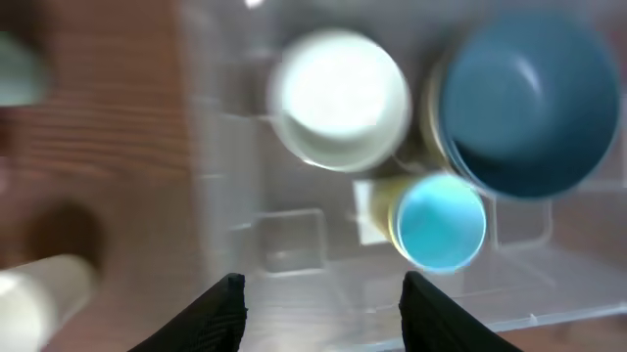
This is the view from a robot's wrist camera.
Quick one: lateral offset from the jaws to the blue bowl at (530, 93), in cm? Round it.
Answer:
It's 23 cm right.
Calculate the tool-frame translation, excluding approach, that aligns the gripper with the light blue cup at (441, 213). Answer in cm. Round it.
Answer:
The gripper should go 12 cm right and 9 cm down.
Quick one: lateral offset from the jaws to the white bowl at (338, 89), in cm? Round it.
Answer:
It's 2 cm right.
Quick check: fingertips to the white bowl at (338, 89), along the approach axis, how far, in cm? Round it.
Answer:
Roughly 26 cm ahead of the tips.
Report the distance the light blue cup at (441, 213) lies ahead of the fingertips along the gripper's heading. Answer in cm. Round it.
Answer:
Something like 18 cm.
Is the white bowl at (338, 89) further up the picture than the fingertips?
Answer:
Yes.
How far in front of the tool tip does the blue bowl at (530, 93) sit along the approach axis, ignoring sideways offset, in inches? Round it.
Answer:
I'd say 11 in.
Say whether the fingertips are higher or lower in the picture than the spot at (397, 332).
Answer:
In the picture, the fingertips appear higher than the spot at (397, 332).
